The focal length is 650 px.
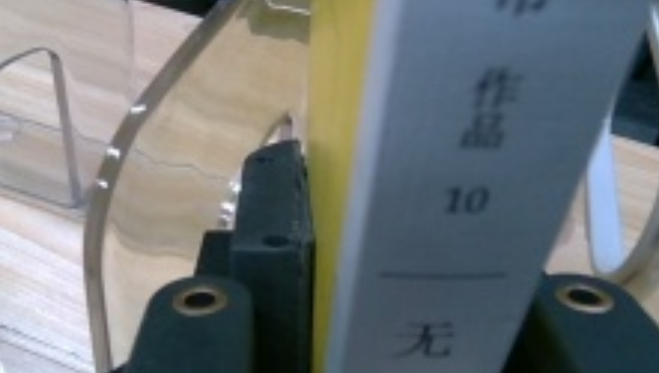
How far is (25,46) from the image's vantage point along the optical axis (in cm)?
18.6

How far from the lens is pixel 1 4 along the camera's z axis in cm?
17.2

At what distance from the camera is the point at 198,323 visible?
6.7cm

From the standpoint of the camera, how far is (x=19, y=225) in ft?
0.780

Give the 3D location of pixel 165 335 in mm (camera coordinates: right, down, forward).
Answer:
(-16, 15, 65)

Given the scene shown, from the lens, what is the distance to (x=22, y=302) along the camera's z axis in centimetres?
21.2

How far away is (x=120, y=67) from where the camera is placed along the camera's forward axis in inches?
9.34

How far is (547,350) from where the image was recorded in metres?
0.068

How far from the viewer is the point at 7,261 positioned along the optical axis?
224mm

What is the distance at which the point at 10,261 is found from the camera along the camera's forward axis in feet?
0.737
